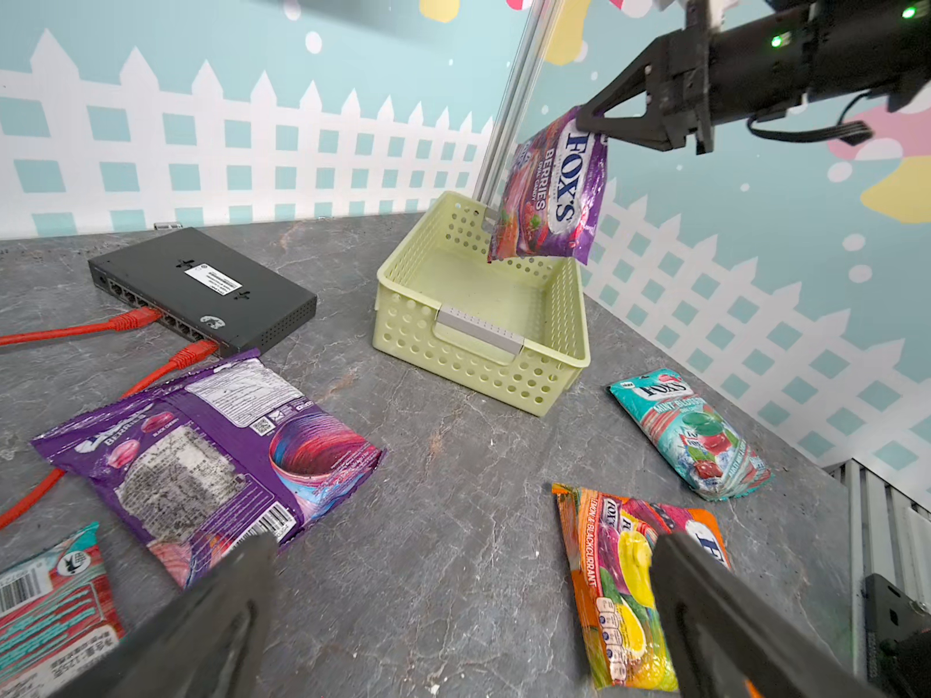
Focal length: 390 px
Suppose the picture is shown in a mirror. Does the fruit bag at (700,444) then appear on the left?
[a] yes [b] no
a

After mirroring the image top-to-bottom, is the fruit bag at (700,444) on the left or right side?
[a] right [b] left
a

